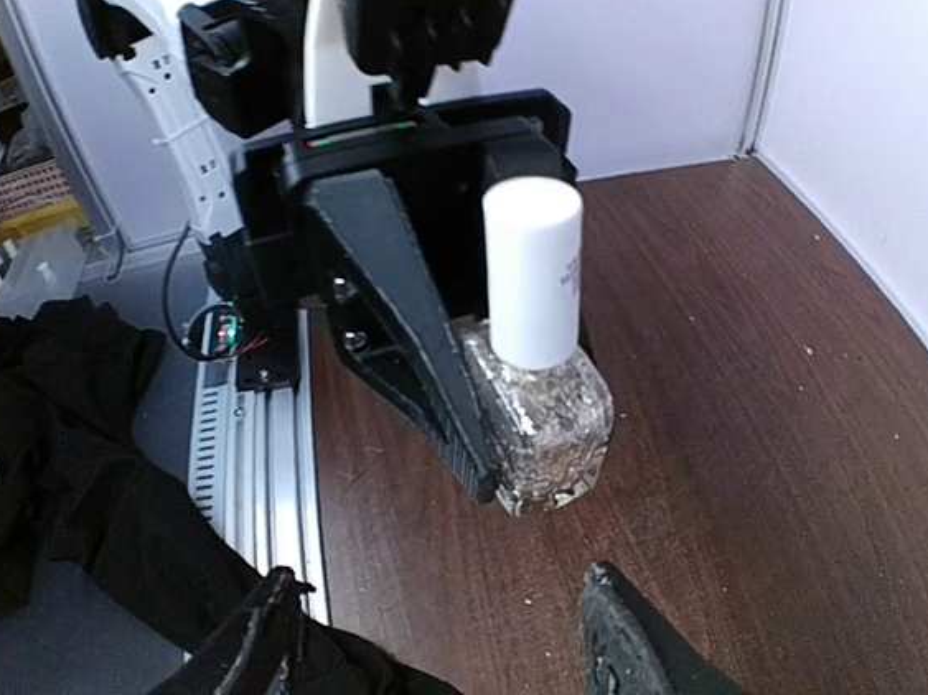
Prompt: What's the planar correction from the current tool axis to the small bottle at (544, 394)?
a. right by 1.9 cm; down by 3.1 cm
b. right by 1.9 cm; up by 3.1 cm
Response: b.

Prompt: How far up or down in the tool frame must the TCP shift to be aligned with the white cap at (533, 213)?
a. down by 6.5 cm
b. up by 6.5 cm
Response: b.

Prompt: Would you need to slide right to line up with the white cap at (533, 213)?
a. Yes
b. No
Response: a.

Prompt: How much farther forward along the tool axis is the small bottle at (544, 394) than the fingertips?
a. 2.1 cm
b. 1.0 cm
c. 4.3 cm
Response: a.

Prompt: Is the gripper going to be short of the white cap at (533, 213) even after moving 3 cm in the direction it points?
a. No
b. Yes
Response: a.

